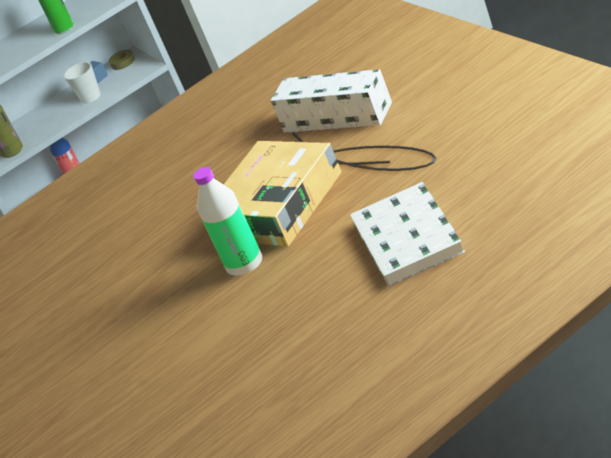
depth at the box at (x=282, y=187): 2.5 m
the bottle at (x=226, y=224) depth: 2.4 m
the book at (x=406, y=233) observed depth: 2.4 m
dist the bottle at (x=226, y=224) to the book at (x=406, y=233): 0.3 m
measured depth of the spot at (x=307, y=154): 2.6 m
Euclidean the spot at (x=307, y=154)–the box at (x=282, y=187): 0.1 m
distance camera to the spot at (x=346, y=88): 2.7 m
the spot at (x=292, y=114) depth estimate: 2.8 m
